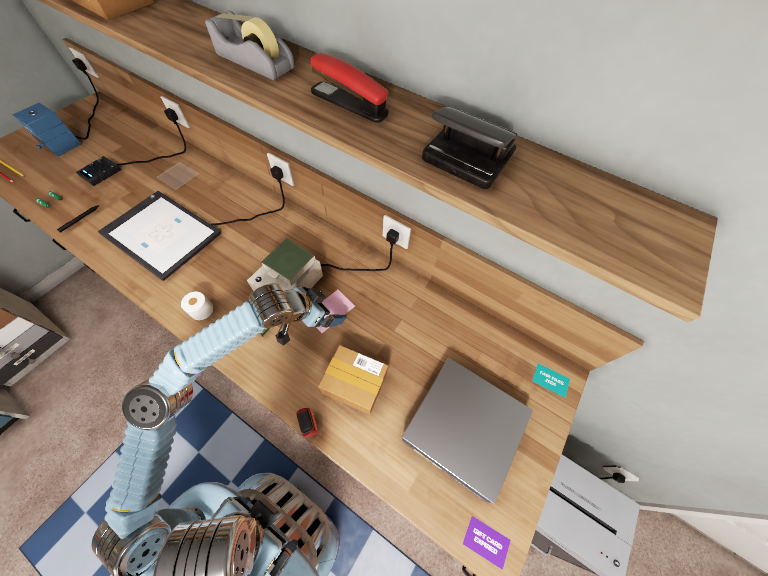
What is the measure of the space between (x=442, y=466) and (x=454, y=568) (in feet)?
3.061

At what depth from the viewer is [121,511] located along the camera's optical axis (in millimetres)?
679

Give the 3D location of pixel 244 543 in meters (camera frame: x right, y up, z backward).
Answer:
(-0.151, -0.276, -0.351)

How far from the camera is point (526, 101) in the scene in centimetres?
49.7

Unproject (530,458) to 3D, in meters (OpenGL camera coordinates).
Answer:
(0.338, -0.393, -0.749)

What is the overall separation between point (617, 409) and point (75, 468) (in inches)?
81.82

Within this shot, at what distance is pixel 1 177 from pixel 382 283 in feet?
4.473

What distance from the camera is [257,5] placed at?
64.5cm

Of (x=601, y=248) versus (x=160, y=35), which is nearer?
(x=601, y=248)

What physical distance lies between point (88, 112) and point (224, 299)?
1.113 m

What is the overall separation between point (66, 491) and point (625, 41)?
2175 mm

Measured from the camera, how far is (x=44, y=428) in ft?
4.753

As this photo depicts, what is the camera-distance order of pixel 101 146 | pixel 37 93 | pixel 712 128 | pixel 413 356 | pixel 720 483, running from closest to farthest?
pixel 712 128 → pixel 413 356 → pixel 720 483 → pixel 101 146 → pixel 37 93

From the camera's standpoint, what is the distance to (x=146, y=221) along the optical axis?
102.7 centimetres

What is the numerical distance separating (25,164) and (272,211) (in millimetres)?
918

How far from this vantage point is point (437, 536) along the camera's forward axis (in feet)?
2.198

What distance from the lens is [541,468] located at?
0.740 m

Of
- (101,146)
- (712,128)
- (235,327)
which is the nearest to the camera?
(712,128)

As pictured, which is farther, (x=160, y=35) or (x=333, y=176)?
(x=333, y=176)

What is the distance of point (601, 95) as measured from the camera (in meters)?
0.439

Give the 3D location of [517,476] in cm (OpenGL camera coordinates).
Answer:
(30.0, -42.4, -73.0)

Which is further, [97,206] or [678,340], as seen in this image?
[97,206]

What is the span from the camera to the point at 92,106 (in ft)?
4.351
